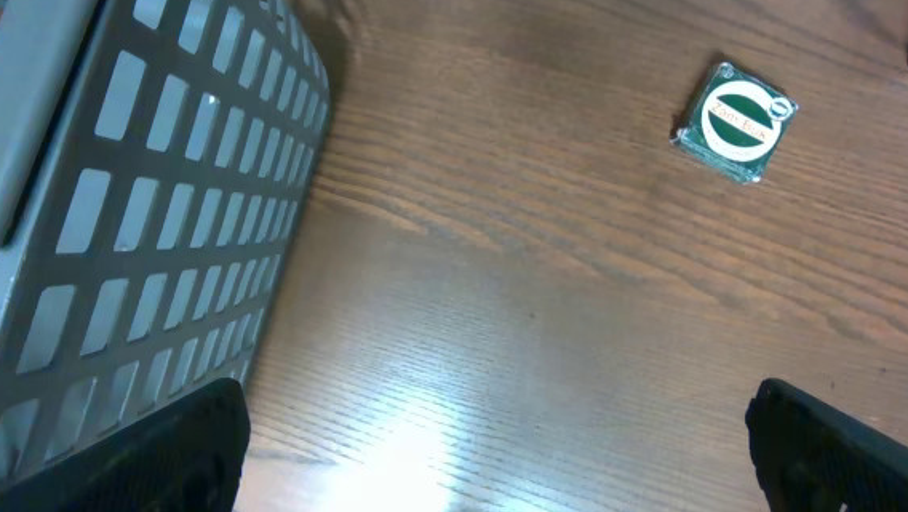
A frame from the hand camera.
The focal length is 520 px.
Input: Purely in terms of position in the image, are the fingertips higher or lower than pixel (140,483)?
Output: Higher.
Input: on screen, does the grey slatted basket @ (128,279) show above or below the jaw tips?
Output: Above.
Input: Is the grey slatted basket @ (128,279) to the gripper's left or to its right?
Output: Left.
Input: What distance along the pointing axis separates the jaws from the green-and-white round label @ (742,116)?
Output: 0.284 m.
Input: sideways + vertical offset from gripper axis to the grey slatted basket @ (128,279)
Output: Left 0.131 m / down 0.027 m.
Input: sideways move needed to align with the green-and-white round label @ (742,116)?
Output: Right 0.172 m.
